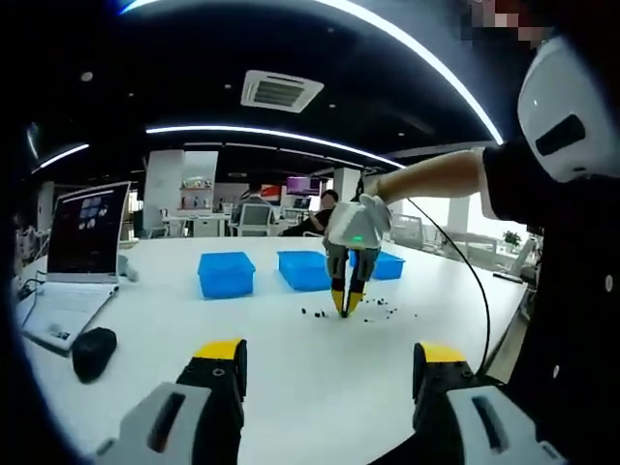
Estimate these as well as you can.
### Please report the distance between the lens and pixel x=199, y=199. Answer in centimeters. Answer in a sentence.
Relative to the camera, pixel x=199, y=199 sits at a depth of 332 centimetres.

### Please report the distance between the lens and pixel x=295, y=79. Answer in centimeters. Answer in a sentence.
Relative to the camera, pixel x=295, y=79 sits at a depth of 168 centimetres.

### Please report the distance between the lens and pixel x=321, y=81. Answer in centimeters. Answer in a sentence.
Relative to the camera, pixel x=321, y=81 sits at a depth of 183 centimetres.

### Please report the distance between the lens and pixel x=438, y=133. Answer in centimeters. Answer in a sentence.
Relative to the camera, pixel x=438, y=133 sits at a depth of 272 centimetres.

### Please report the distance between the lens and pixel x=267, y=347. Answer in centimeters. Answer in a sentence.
Relative to the camera, pixel x=267, y=347 sits at a depth of 24 centimetres.

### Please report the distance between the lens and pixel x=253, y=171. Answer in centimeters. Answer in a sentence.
Relative to the camera, pixel x=253, y=171 sits at a depth of 457 centimetres.

